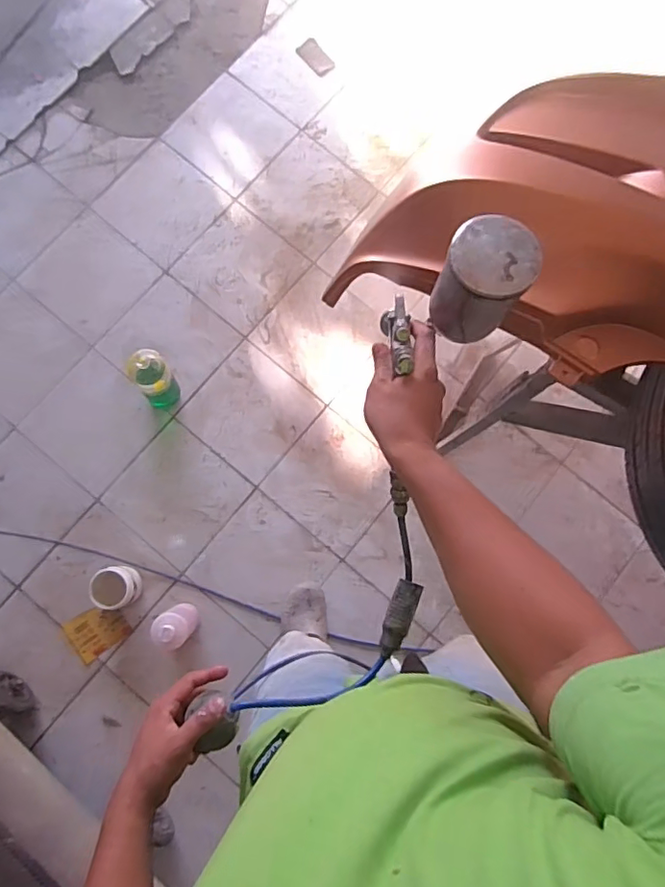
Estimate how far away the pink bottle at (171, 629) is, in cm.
128.8
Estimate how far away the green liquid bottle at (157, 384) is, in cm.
137.0
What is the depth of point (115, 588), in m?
1.30
